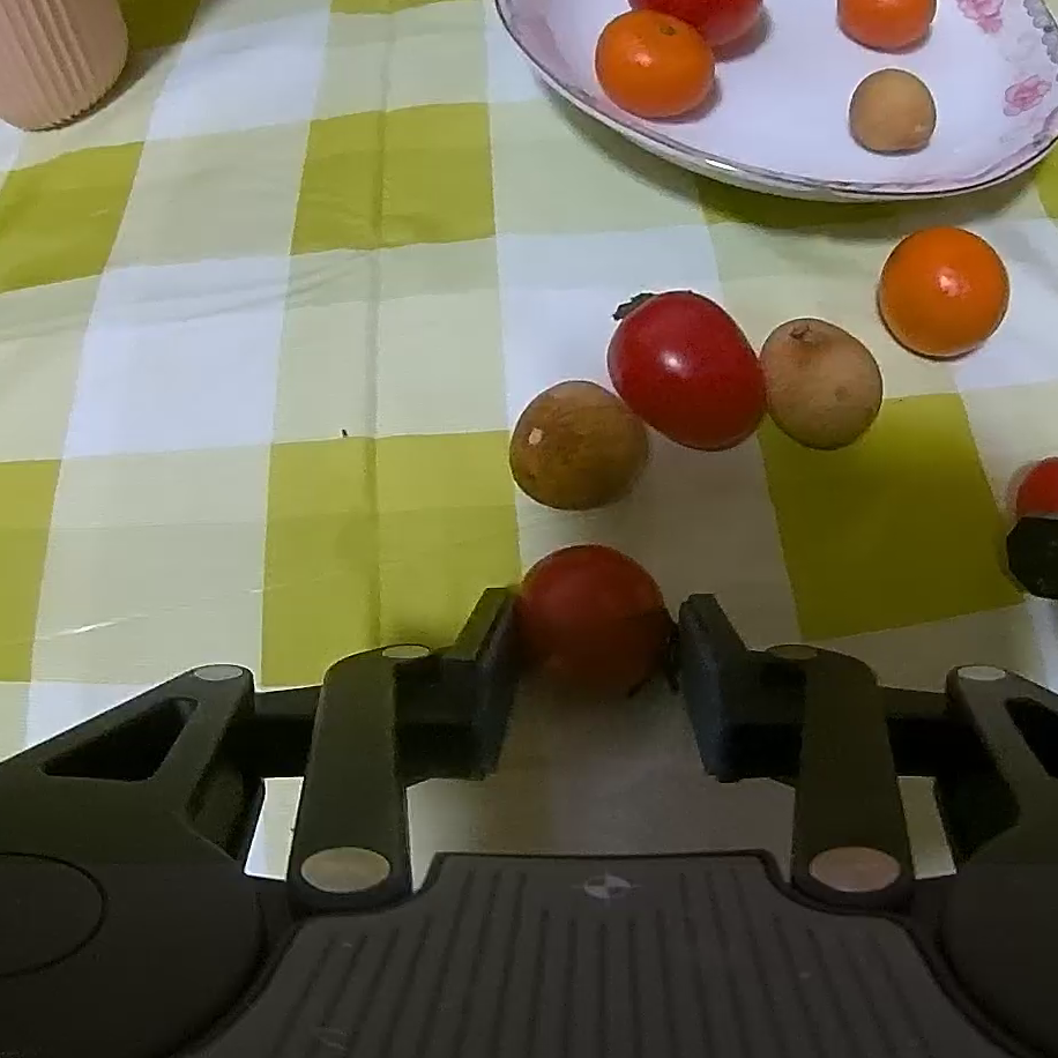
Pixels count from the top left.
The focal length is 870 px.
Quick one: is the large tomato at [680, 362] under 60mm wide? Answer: Yes
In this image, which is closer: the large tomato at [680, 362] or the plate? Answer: The large tomato
